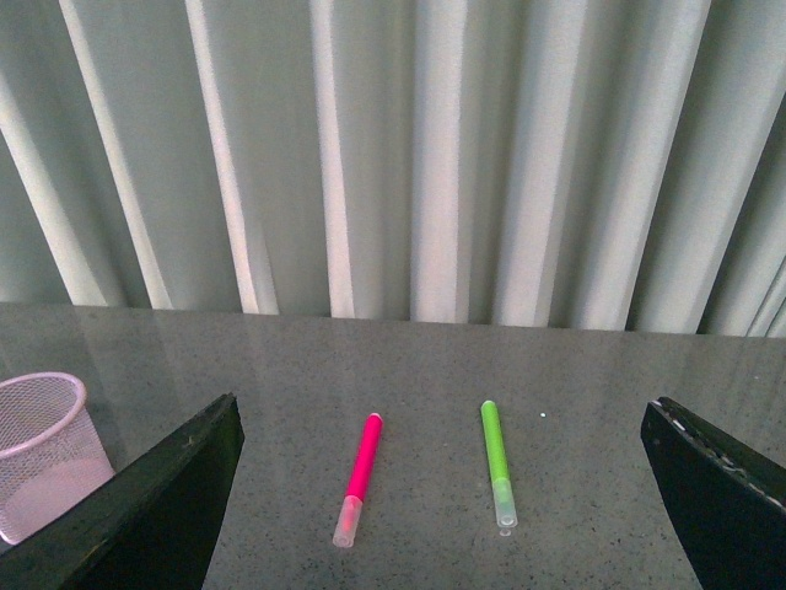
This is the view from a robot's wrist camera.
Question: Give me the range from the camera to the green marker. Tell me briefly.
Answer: Close to 435 millimetres.

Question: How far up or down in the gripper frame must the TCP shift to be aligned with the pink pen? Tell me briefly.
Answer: Roughly 261 millimetres down.

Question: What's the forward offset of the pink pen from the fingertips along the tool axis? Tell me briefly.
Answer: Looks like 231 millimetres.

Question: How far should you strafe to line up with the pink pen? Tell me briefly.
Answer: About 33 millimetres left.

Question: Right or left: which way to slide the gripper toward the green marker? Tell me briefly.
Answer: Going by the photo, right.

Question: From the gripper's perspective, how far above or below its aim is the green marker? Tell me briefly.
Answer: Jog 262 millimetres down.

